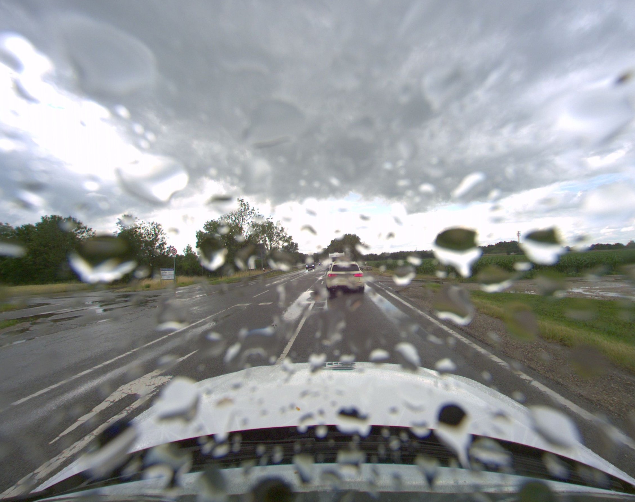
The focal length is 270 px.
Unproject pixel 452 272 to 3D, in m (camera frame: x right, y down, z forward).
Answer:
(13.86, 2.18, 27.18)

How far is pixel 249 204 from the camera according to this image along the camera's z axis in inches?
1848

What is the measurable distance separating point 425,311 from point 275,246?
53505mm

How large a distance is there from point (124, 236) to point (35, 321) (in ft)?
132

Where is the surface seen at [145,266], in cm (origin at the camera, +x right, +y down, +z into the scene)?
(-2790, 245, 4593)

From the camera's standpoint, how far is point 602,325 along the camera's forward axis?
23.5 ft

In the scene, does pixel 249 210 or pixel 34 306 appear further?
pixel 249 210

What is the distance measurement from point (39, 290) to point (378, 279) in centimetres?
3762

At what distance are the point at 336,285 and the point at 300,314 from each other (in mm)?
4803

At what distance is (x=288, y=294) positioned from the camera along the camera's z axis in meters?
12.9

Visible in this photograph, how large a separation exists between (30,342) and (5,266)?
54.6 metres

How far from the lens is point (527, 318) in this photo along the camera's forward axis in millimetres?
6778

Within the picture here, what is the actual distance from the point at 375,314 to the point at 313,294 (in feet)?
16.6

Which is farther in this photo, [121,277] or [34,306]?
[121,277]

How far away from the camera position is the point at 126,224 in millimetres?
44641

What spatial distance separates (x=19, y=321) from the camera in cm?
945

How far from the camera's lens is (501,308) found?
8144 millimetres

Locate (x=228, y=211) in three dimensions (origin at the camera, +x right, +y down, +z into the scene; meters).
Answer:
(-14.04, -6.23, 44.44)

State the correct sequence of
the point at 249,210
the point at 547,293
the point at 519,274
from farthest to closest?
the point at 249,210 → the point at 519,274 → the point at 547,293

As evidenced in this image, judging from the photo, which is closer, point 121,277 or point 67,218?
point 121,277

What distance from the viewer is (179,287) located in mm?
25275

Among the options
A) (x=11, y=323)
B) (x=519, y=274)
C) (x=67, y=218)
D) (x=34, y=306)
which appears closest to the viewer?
(x=11, y=323)

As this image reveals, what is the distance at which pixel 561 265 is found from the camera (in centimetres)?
2367
